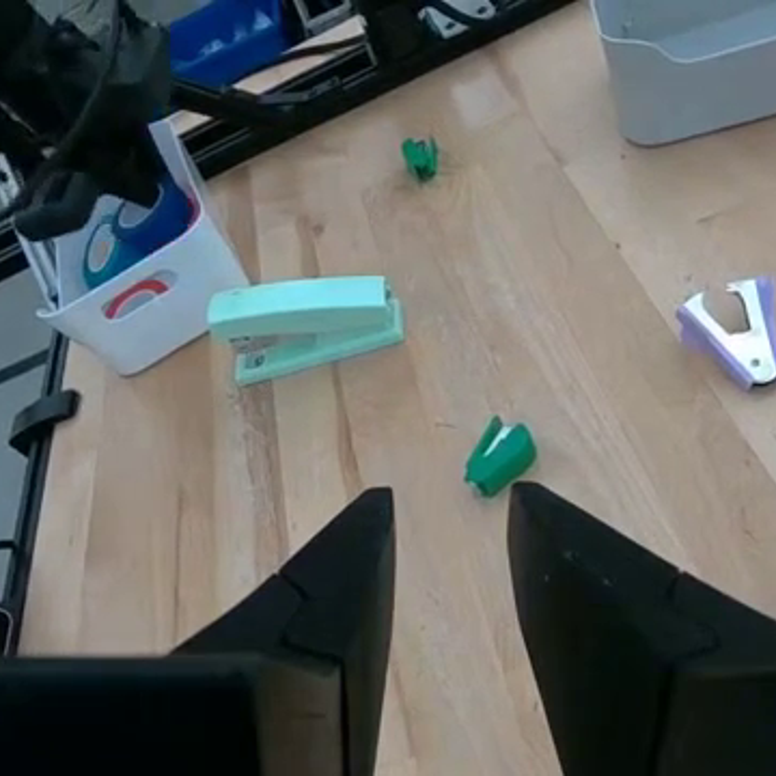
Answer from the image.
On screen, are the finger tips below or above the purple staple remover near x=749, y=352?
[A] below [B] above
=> A
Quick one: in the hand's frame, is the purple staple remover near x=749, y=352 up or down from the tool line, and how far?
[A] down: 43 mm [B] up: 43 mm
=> A
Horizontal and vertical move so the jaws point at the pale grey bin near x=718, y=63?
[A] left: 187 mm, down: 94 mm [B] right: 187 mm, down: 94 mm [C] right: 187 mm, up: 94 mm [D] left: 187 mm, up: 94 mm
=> C
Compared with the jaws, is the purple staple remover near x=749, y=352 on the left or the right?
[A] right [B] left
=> A
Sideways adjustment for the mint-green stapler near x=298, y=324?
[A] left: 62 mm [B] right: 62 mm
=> A
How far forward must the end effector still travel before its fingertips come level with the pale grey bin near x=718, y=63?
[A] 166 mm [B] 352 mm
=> B
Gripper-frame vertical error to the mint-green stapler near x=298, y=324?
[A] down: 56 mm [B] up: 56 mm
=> A
